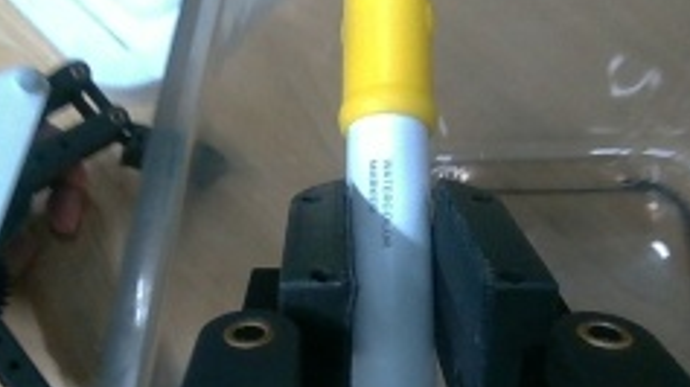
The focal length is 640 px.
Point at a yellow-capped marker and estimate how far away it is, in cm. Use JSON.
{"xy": [385, 18], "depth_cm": 12.3}
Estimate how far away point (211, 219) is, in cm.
27.0
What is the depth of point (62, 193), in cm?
25.2
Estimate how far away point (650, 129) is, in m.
0.23
